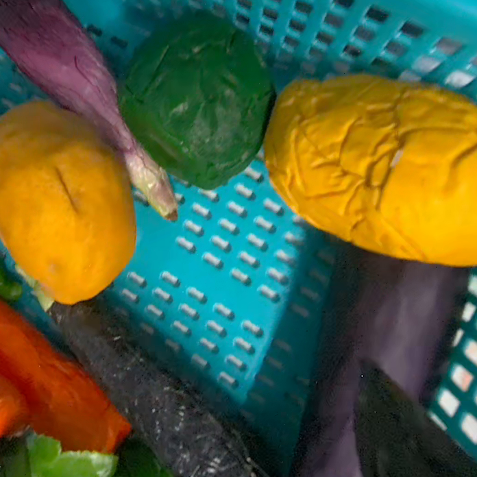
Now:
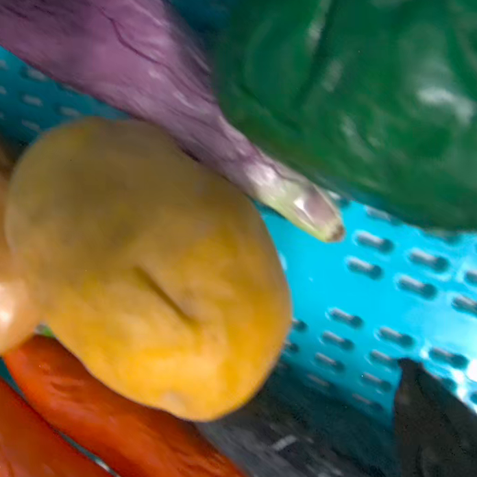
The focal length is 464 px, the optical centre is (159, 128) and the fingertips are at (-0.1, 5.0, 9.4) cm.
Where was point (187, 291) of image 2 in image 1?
[79, 192]
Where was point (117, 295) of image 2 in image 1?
[42, 178]
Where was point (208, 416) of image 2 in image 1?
[70, 298]
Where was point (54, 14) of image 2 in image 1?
[45, 44]
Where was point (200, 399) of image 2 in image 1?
[69, 269]
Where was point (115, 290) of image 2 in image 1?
[42, 175]
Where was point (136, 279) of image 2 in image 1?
[54, 174]
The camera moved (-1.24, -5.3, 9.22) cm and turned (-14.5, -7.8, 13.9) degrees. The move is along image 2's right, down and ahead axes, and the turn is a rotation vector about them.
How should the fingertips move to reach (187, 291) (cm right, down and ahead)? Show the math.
In image 1: (79, 192)
Lens distortion: small
Without the rotation = (79, 192) rotated by (14.5, 7.8, -13.9) degrees = (146, 84)
Parallax in y = 84 − 291 = -207 px
Pixels from centre = 84 − 128 = -44 px
Depth = (focal length × move down − pixels from centre × move ahead) / parallax = (464 × (-5.3) − (-44) × 9.22) / (-207) = (-2459.2 − (-405.68)) / (-207) = -2053.52 / (-207) = 9.9 cm
Right of the camera ≈ 0.6 cm
Down from the camera ≈ 3.3 cm
Offset = (right, down, depth) − fingertips = (0.6, 3.3, 9.9) − (-0.1, 5.0, 9.4) = (0.7, -1.7, 0.5) cm
Between the fingers? maybe
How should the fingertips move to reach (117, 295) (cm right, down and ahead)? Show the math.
In image 1: (42, 178)
Lens distortion: small
Without the rotation = (42, 178) rotated by (14.5, 7.8, -13.9) degrees = (108, 80)
Parallax in y = 80 − 295 = -215 px
Pixels from centre = 80 − 128 = -48 px
Depth = (focal length × move down − pixels from centre × move ahead) / parallax = (464 × (-5.3) − (-48) × 9.22) / (-215) = (-2459.2 − (-442.56)) / (-215) = -2016.64 / (-215) = 9.4 cm
Right of the camera ≈ -0.9 cm
Down from the camera ≈ 3.2 cm
Offset = (right, down, depth) − fingertips = (-0.9, 3.2, 9.4) − (-0.1, 5.0, 9.4) = (-0.8, -1.8, 0.0) cm
Between the fingers? maybe
